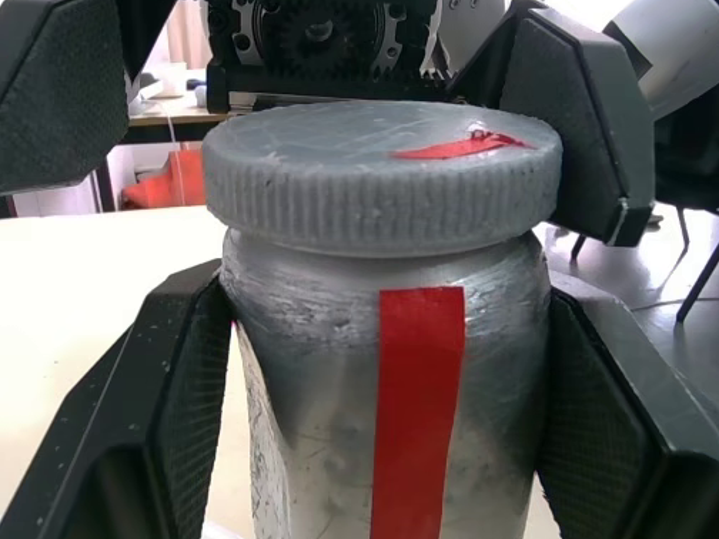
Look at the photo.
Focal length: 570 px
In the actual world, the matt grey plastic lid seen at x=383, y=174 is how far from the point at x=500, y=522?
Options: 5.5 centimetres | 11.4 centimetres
5.5 centimetres
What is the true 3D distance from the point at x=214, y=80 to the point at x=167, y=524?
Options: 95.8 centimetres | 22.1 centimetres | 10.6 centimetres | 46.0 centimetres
10.6 centimetres
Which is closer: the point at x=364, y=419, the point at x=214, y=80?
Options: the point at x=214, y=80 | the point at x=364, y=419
the point at x=364, y=419
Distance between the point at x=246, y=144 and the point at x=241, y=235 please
1.2 centimetres
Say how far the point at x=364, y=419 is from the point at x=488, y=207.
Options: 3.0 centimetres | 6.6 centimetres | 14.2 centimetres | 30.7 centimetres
3.0 centimetres
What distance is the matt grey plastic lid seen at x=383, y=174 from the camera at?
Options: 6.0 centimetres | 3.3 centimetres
6.0 centimetres
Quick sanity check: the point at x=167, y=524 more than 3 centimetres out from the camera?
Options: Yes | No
Yes
